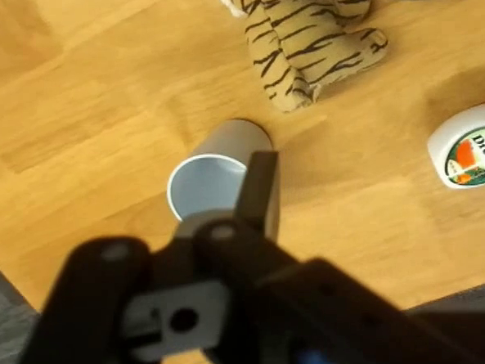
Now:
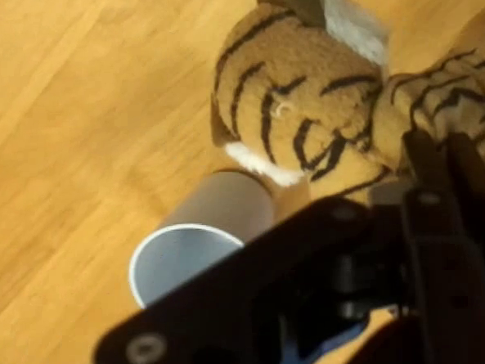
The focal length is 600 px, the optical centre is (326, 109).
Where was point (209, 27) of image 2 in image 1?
hidden
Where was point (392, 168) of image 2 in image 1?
moved
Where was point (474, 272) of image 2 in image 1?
on the gripper
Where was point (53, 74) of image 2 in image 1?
[140, 10]
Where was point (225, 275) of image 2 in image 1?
on the gripper
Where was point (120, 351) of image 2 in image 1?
on the gripper
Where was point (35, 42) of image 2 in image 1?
out of view
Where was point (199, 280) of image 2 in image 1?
on the gripper
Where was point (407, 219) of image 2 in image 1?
on the gripper
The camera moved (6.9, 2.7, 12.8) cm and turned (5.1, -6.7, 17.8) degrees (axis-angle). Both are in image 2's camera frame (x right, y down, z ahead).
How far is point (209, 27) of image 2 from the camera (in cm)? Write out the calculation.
Same point in image 1: hidden, so can't triangulate
Depth by eye ≈ 36.4 cm
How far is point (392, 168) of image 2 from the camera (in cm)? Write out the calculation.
Same point in image 1: it moved, so can't triangulate
Depth by eye ≈ 16.9 cm
